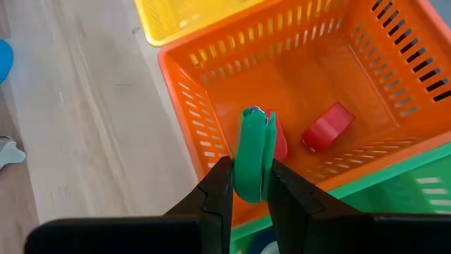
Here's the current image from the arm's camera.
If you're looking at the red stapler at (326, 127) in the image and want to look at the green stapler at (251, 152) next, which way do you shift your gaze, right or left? left
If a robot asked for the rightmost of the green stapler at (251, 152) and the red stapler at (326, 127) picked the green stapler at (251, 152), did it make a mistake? yes
